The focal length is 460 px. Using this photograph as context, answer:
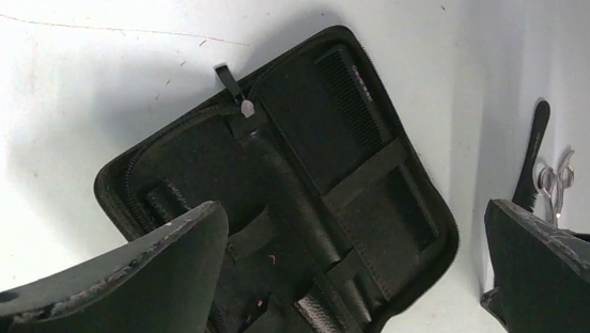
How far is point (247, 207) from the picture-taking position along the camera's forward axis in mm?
305

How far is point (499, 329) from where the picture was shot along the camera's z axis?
0.429m

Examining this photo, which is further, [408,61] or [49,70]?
[408,61]

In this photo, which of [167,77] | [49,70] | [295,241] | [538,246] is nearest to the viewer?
[538,246]

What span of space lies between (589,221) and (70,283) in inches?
21.39

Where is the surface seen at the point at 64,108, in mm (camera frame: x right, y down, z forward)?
(-130, -34, 282)

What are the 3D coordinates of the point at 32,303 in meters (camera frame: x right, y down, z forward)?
(-0.040, 0.021, 0.077)

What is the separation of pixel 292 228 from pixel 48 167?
15.1 cm

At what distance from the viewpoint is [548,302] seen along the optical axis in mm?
96

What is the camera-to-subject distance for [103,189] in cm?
24.7

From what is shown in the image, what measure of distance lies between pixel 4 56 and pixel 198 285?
0.212 meters

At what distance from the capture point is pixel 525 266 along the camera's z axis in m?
0.109

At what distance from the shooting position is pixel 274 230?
1.027 ft

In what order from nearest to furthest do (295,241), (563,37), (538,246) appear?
(538,246) < (295,241) < (563,37)

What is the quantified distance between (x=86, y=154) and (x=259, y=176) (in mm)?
103

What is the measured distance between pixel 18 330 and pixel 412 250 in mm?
339

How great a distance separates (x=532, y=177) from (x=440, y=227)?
0.138 metres

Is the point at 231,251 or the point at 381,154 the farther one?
the point at 381,154

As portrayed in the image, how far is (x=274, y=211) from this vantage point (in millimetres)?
319

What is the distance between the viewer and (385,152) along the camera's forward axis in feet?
1.166

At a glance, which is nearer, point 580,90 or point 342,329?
point 342,329

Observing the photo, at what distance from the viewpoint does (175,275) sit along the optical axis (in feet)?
0.378

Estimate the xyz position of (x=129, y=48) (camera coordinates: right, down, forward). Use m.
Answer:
(-0.099, -0.072, 0.294)
